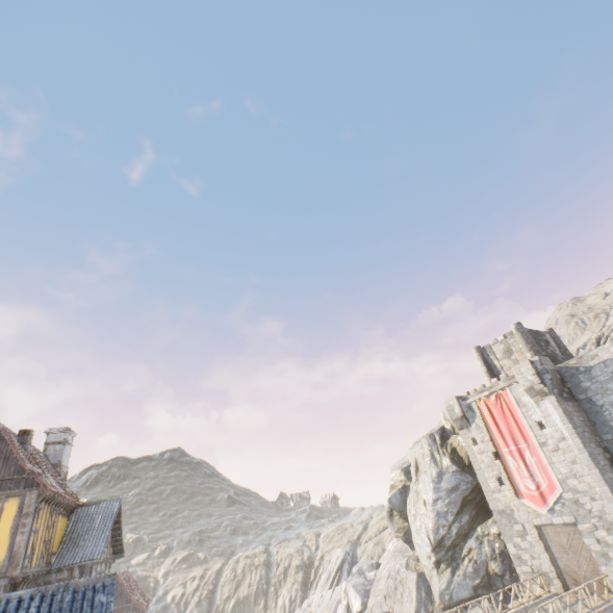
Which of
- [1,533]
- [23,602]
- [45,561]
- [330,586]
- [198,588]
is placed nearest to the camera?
[23,602]

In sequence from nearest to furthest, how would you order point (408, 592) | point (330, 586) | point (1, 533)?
point (1, 533) → point (408, 592) → point (330, 586)

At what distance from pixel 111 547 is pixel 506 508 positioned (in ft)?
94.7

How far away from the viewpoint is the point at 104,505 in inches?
761

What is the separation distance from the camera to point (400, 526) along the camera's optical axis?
4120cm

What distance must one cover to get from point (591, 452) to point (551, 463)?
2.68m

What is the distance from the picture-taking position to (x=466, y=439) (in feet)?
99.8

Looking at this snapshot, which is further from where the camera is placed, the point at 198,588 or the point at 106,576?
the point at 198,588

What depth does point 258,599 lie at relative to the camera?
52.2 metres

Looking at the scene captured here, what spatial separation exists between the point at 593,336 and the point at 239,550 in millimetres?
83566

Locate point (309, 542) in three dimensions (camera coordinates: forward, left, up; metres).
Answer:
(68.90, -0.56, -50.01)

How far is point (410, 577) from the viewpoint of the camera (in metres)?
34.4

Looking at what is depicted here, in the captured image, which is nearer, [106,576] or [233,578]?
[106,576]

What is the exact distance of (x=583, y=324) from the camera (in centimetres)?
7350

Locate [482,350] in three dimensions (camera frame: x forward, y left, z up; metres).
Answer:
(35.93, -18.72, -4.80)

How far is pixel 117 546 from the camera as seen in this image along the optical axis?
20064 millimetres

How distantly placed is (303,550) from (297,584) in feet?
37.1

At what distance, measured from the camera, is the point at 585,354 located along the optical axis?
26219mm

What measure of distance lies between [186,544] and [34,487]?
7660cm

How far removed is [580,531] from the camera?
892 inches

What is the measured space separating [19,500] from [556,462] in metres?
32.4

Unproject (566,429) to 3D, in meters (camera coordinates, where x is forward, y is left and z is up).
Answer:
(23.96, -18.49, -8.83)

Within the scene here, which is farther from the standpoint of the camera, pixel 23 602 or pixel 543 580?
pixel 543 580
